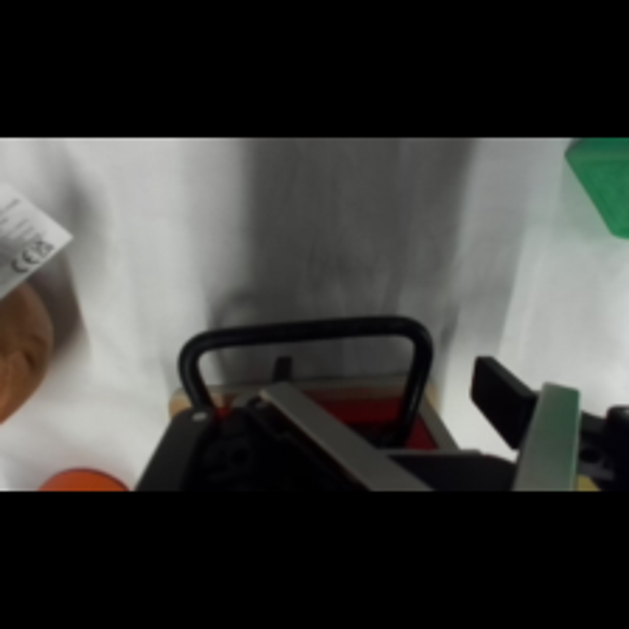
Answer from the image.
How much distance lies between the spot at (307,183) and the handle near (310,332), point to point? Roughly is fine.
Roughly 0.08 m
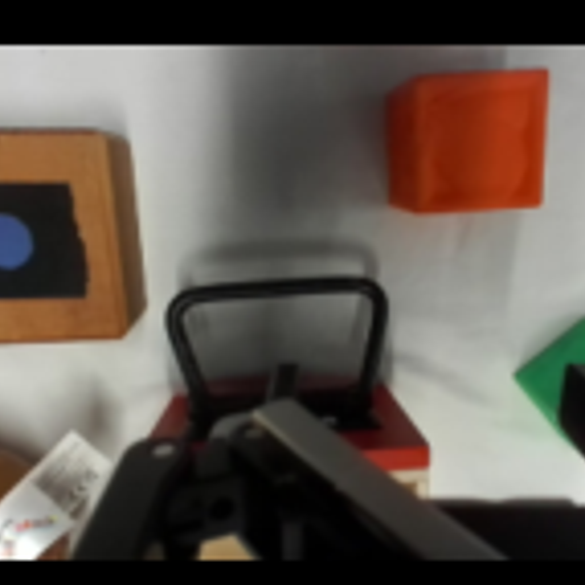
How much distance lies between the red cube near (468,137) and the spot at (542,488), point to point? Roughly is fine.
Roughly 0.23 m
